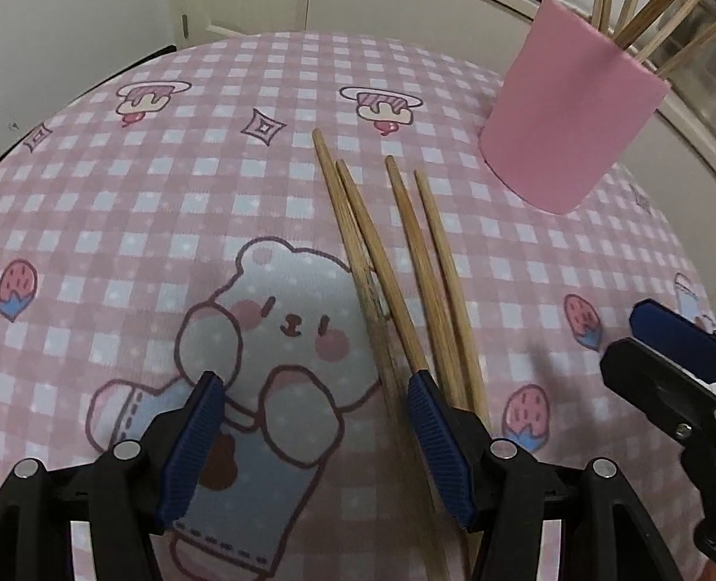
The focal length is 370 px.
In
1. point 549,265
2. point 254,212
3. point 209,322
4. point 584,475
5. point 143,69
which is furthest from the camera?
point 143,69

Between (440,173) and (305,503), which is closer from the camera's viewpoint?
(305,503)

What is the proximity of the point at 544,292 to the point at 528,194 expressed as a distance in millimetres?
61

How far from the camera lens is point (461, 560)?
0.335ft

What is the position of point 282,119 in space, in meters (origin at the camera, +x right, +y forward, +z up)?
(-0.039, 0.185, 0.094)

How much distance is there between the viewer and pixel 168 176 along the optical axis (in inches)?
6.03

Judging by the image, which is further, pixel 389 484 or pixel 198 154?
pixel 198 154

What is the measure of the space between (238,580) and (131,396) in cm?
7.3

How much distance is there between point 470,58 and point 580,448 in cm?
41.9

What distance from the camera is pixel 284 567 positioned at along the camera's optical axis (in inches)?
3.62

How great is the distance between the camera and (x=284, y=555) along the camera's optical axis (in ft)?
0.309

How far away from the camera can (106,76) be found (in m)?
1.028

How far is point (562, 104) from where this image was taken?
0.141 meters

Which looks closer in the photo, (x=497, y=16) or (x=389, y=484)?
(x=389, y=484)

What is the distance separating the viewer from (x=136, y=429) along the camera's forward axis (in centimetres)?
10.2

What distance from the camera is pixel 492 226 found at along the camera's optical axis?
177 mm

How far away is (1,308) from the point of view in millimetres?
104

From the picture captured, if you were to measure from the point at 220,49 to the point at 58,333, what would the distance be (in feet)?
0.739

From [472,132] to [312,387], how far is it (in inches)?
7.30

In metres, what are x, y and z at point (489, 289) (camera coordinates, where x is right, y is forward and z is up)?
(0.059, 0.158, 0.000)

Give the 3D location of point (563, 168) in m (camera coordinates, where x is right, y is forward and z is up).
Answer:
(0.110, 0.167, 0.063)

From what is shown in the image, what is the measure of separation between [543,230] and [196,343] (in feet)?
0.590

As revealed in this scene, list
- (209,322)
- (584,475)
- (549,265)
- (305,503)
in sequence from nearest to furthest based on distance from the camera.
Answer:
(584,475) → (305,503) → (209,322) → (549,265)
